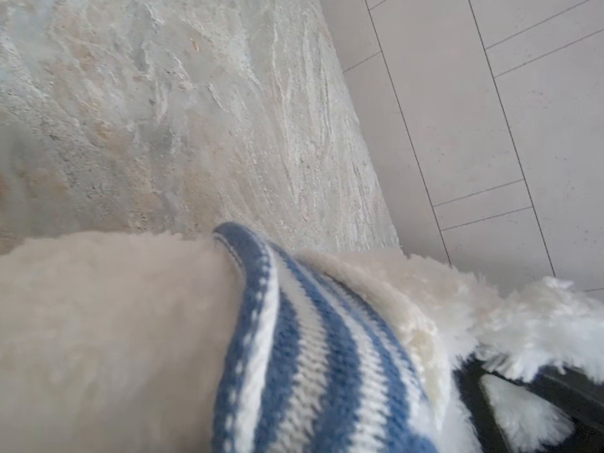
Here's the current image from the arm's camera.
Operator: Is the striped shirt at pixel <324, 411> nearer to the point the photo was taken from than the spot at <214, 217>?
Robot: Yes
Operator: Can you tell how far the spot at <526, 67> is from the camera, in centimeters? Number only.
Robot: 62.9
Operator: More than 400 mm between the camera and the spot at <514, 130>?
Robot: Yes
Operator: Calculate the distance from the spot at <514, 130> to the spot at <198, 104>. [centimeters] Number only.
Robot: 48.4
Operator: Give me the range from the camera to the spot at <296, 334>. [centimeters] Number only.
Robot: 9.5
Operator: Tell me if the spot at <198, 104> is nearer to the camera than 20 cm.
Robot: No
